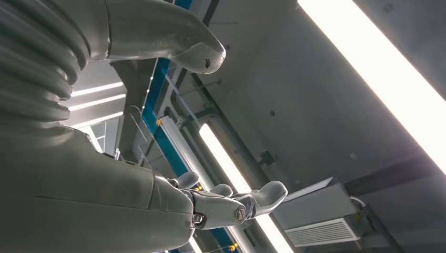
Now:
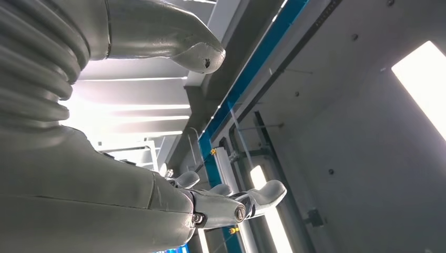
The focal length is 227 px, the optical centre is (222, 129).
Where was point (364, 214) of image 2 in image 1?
[304, 142]
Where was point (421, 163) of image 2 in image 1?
[338, 87]
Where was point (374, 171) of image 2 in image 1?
[305, 103]
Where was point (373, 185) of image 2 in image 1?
[307, 116]
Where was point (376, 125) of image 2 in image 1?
[300, 62]
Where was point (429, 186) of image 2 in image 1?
[347, 104]
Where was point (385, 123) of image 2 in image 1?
[307, 58]
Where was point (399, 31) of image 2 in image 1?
out of view
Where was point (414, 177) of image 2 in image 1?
[336, 100]
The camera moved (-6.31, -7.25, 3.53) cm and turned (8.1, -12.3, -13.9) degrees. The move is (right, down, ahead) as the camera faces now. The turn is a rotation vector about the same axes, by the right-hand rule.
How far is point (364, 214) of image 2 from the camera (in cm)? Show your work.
Same point in image 1: (304, 142)
Lens distortion: small
Corrected for the turn = (304, 142) rotated by (-8.1, 12.3, 13.9) degrees = (357, 206)
Parallax in y = 206 − 214 = -8 px, too small to triangulate
Estimated depth ≈ 237.8 cm
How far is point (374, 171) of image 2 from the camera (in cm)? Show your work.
Same point in image 1: (305, 103)
Lens distortion: small
Corrected for the turn = (305, 103) rotated by (-8.1, 12.3, 13.9) degrees = (366, 163)
Parallax in x = 366 − 374 = -8 px, too small to triangulate
Estimated depth ≈ 229.2 cm
